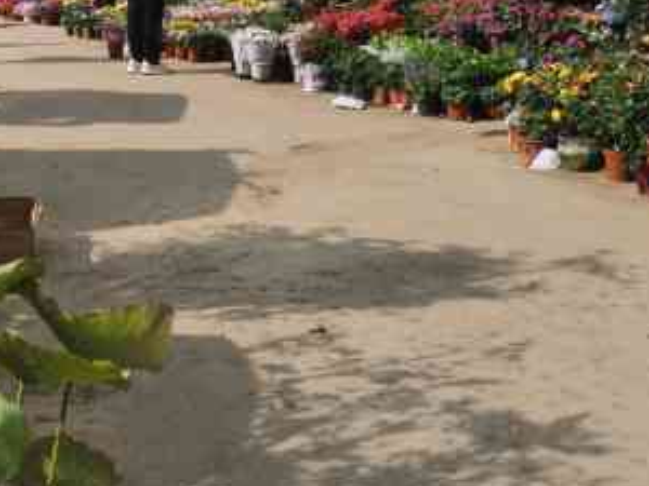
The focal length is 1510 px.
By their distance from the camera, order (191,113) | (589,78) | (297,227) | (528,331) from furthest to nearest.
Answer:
(191,113) → (589,78) → (297,227) → (528,331)

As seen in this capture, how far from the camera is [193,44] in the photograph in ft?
46.8

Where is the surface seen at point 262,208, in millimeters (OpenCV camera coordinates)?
(-326, -186, 8051)

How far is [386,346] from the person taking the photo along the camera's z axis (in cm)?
575

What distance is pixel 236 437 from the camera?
16.0 feet

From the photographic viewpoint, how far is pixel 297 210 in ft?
26.2

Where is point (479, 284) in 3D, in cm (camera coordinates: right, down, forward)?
(68, 18, 663)

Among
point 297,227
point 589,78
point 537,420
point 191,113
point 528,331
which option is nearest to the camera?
point 537,420

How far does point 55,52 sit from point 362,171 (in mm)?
6859

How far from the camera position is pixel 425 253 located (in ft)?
23.4

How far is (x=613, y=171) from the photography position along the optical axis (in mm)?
8725

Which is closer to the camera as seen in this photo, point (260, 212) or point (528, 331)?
point (528, 331)

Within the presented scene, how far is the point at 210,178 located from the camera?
8.76 m

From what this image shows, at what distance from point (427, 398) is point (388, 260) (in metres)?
1.87

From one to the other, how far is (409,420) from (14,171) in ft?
14.6

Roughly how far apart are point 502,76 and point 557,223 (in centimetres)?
318

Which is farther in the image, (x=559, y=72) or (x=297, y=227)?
(x=559, y=72)

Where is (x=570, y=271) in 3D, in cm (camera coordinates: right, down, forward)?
(112, 13, 684)

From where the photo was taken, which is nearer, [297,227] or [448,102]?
[297,227]

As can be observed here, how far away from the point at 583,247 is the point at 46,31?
11481 millimetres

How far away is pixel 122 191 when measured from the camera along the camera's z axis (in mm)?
8373

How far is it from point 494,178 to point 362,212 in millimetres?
1229

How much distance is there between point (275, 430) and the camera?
492 cm
